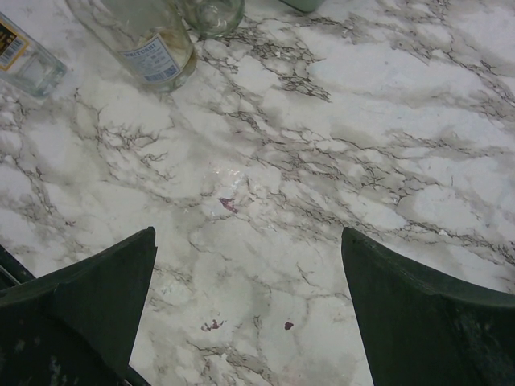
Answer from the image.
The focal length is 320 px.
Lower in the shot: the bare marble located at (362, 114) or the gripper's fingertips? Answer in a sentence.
The gripper's fingertips are lower in the shot.
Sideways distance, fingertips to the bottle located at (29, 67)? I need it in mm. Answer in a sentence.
The side offset from the fingertips to the bottle located at (29, 67) works out to 283 millimeters left.
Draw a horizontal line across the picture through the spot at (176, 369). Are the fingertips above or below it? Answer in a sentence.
The fingertips appear above the spot at (176, 369) in the picture.
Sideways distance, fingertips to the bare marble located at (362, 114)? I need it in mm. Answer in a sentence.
The side offset from the fingertips to the bare marble located at (362, 114) works out to 125 millimeters right.
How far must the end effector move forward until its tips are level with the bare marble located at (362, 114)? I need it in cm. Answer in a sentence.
The approach depth from the fingertips to the bare marble located at (362, 114) is about 22.4 centimeters.
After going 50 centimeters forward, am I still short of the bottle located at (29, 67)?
no
